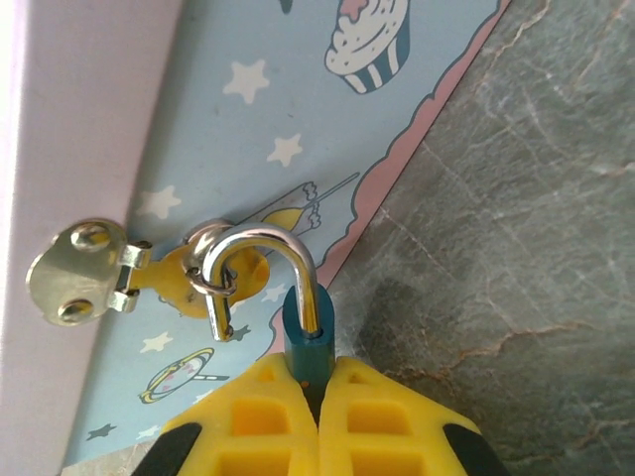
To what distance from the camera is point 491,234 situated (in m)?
0.077

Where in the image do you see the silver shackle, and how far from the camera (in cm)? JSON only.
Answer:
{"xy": [268, 243], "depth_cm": 7.1}

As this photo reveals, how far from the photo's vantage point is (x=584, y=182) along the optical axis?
6.5cm

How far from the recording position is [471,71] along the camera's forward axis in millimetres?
81

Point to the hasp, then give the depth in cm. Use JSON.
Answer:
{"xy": [80, 273], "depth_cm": 6.4}

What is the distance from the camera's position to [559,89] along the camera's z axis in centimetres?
6.8

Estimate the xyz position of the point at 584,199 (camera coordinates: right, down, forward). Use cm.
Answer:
(4.5, -0.6, 6.5)

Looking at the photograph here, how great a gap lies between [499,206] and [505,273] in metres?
0.013

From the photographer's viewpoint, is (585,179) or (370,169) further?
(370,169)

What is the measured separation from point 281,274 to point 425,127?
48 millimetres

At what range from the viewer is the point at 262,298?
0.099 m

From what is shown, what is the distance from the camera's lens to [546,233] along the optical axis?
0.070 meters

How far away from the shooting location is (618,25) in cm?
6.2

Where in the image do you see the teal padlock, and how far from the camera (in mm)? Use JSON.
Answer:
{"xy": [301, 338], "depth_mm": 78}

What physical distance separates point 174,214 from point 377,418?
53 mm

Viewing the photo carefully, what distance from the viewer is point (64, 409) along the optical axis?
0.087m

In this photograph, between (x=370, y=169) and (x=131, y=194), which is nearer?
(x=131, y=194)

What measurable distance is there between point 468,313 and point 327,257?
3.8 centimetres

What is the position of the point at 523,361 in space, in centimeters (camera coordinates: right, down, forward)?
(3.8, 2.4, 7.2)
